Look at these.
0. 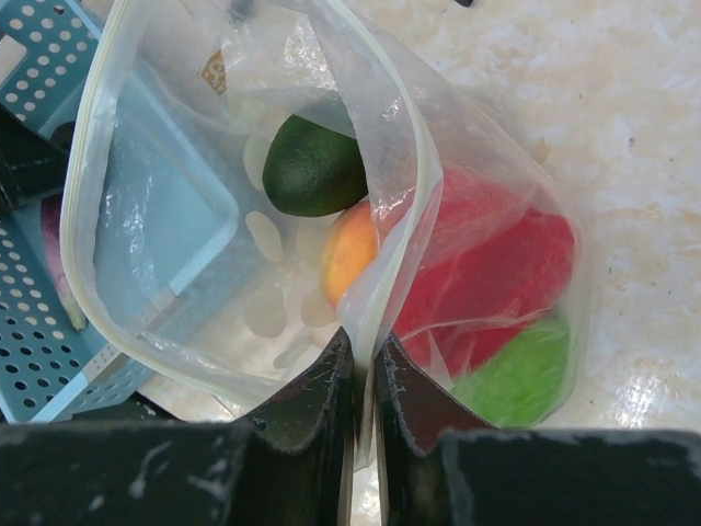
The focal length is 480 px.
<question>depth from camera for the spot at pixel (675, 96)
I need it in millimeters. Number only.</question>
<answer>282</answer>
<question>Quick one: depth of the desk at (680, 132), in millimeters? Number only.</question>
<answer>278</answer>
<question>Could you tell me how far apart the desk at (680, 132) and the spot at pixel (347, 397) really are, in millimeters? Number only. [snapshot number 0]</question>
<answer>288</answer>
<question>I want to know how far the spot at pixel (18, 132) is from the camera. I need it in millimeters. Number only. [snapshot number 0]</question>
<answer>341</answer>
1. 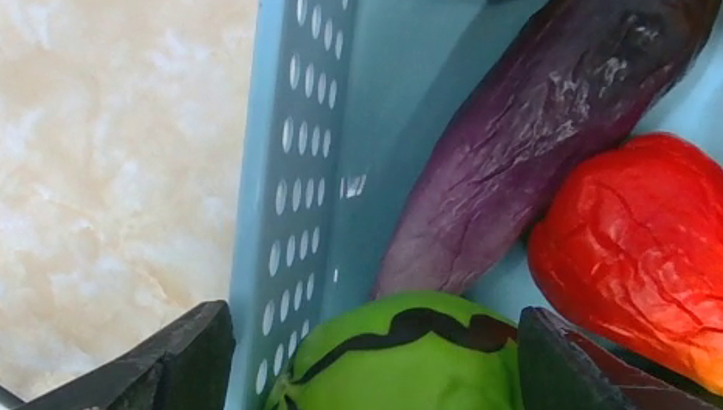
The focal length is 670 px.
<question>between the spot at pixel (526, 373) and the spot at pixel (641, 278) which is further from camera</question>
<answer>spot at pixel (641, 278)</answer>
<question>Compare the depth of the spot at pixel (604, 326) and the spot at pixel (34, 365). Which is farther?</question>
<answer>spot at pixel (34, 365)</answer>
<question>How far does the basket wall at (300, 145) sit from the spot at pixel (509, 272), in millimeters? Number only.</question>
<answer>80</answer>
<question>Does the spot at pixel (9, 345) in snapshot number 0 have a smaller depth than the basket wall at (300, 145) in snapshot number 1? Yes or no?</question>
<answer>No</answer>
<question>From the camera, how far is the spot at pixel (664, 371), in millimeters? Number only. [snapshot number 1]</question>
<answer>168</answer>
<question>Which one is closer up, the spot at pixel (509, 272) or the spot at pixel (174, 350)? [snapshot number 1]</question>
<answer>spot at pixel (174, 350)</answer>
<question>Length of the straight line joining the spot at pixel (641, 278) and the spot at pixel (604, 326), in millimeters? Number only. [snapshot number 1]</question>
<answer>16</answer>
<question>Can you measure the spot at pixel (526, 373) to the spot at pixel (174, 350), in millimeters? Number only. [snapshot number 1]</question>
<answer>68</answer>
